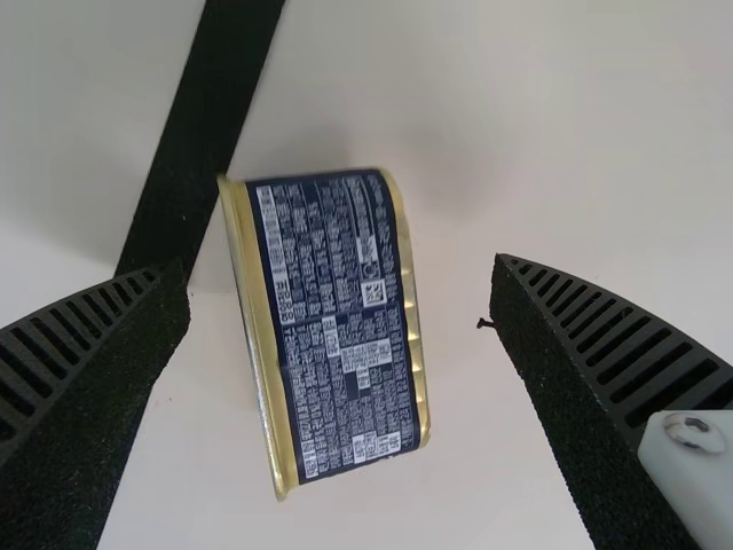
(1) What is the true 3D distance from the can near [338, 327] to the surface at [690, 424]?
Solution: About 82 millimetres.
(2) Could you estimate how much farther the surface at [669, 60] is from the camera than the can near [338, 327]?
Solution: 73 millimetres behind.
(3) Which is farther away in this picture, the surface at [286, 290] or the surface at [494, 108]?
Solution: The surface at [494, 108] sits farther back.
